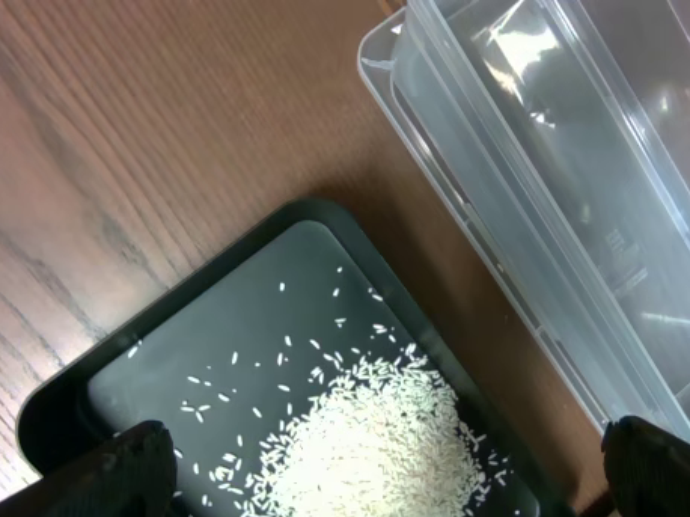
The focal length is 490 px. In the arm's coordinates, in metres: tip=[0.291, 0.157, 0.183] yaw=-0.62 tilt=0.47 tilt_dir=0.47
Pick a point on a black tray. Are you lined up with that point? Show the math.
Black tray: pixel (308, 249)
Going straight down, the gripper lands at: (308, 318)
Offset right in the picture ≈ -0.001 m
Offset up in the picture ≈ 0.040 m
Picture right, in the arm's axes = (cos(yaw), sin(yaw)) = (cos(-0.62), sin(-0.62)) = (0.814, -0.581)
Picture up, in the arm's axes = (-sin(yaw), cos(yaw)) = (0.581, 0.814)
Move = offset right · picture right + offset up · picture up = -0.001 · (0.814, -0.581) + 0.040 · (0.581, 0.814) = (0.022, 0.033) m
Goal = tip + move = (0.291, 0.157) + (0.022, 0.033) = (0.313, 0.190) m
Distance to move = √(0.022² + 0.033²) = 0.040 m
Lined up (within 0.02 m)? 0.040 ≥ 0.02, so no
